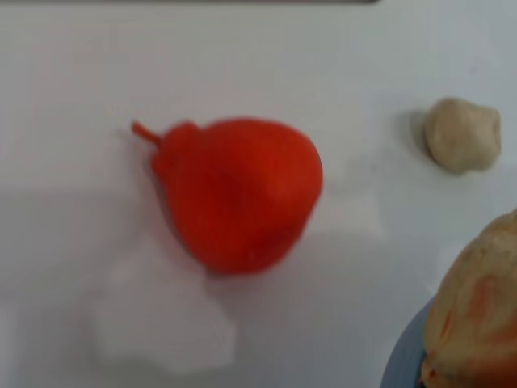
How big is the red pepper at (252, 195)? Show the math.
True size ≈ 7.6 cm
Opposite edges: (166, 199), (319, 193)
Apparent size = √((319 - 166)² + (199 - 193)²) = 153 px
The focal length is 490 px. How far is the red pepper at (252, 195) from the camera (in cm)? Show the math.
Distance from the camera = focal length × true size / apparent size = 490 × 7.6 / 153 = 24.3 cm
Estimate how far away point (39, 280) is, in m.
0.223
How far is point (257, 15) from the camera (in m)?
0.364
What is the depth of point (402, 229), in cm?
32.9
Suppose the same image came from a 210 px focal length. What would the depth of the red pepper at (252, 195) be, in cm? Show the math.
Distance from the camera = focal length × true size / apparent size = 210 × 7.6 / 153 = 10.4 cm
